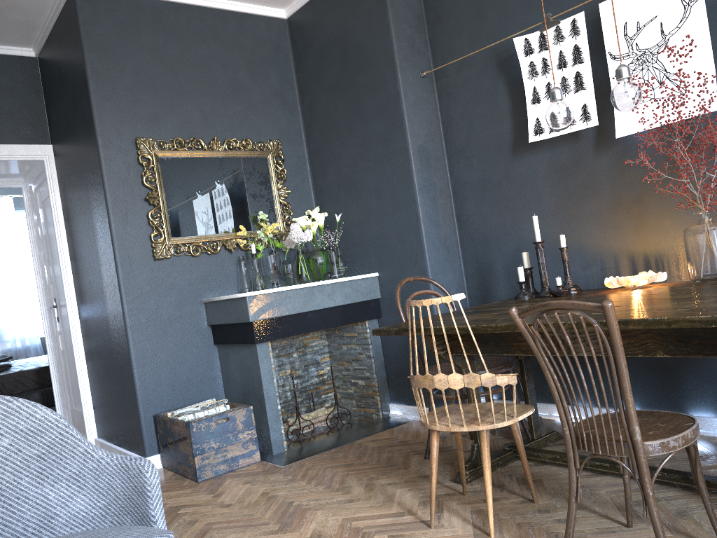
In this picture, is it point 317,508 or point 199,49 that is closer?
point 317,508

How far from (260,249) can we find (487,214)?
155 centimetres

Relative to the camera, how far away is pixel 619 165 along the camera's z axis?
120 inches

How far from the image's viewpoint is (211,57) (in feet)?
13.9

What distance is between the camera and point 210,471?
3.36 m

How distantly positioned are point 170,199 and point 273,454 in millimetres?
1716

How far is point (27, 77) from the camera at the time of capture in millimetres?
4583

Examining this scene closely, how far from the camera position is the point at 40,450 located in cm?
165

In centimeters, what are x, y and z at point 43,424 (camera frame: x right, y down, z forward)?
(-84, 39, 166)

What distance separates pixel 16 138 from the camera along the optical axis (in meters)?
4.50

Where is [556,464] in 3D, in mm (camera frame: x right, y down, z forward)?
(883, 829, 2770)

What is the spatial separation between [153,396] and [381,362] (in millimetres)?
1473

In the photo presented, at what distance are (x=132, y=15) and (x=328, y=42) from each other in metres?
1.27

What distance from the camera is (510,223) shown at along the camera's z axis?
11.9 feet

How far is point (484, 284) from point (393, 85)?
135 cm

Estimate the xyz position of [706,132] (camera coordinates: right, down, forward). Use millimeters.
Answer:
(1479, -623, 2636)

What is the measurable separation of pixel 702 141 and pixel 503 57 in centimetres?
135

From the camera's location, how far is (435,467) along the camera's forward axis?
91.6 inches

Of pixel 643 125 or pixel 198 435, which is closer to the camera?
pixel 643 125

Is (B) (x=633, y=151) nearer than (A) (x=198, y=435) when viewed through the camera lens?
Yes

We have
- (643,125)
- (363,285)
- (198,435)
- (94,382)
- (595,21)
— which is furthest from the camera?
(94,382)

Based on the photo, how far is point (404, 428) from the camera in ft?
12.5

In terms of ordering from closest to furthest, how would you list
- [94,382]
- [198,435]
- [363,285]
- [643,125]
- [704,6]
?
[704,6]
[643,125]
[198,435]
[363,285]
[94,382]
